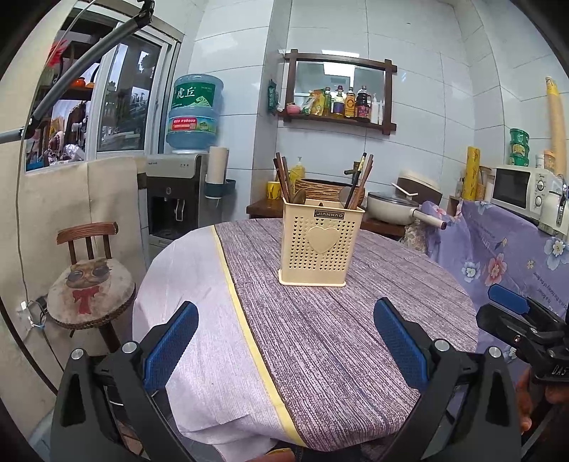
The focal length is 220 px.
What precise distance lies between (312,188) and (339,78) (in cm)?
88.7

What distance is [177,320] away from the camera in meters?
0.087

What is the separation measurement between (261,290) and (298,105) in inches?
52.63

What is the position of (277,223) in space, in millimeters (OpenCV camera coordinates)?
(-28, -56, 794)

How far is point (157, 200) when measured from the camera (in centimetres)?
93.8

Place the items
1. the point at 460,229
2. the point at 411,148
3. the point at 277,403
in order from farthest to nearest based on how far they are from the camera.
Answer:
the point at 411,148, the point at 460,229, the point at 277,403

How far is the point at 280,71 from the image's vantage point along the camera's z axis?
1128 mm

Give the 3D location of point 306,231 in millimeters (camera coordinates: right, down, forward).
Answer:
(36, -12, 369)

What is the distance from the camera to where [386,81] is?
1.055 meters

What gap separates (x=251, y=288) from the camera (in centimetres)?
38.0

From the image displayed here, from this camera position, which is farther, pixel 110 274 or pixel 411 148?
pixel 411 148

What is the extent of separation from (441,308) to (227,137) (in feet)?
3.780

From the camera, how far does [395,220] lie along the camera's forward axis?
94.5cm

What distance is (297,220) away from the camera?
1.181 feet

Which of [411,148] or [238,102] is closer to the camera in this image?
[238,102]

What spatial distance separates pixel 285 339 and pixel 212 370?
10.6cm

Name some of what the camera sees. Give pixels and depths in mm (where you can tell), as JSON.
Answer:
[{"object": "pan", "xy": [391, 208], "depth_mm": 923}, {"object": "wooden spoon", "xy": [299, 195], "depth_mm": 385}, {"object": "cream perforated utensil holder", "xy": [321, 242], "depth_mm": 378}, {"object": "microwave", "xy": [523, 188]}, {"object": "water dispenser", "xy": [181, 192]}, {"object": "round table", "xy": [320, 331], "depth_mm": 291}]

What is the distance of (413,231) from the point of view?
93.8 centimetres
